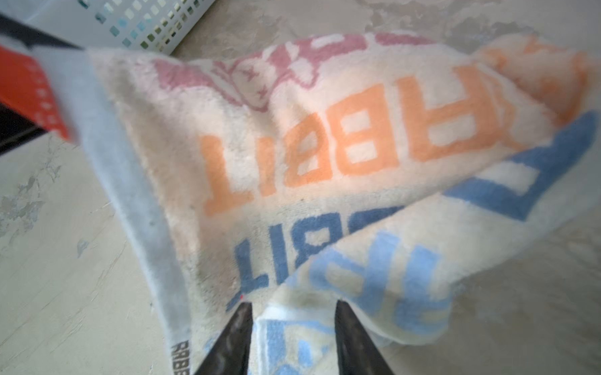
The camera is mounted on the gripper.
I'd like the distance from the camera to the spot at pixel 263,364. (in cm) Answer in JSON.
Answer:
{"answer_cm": 13.4}
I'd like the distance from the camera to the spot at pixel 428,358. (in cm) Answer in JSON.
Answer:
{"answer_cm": 12.9}
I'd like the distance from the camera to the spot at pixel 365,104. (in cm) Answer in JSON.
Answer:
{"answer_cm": 11.3}
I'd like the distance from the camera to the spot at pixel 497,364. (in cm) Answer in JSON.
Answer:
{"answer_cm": 12.0}
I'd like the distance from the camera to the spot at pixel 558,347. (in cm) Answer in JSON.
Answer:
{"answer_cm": 11.6}
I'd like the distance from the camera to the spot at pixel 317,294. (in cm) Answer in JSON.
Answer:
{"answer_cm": 11.8}
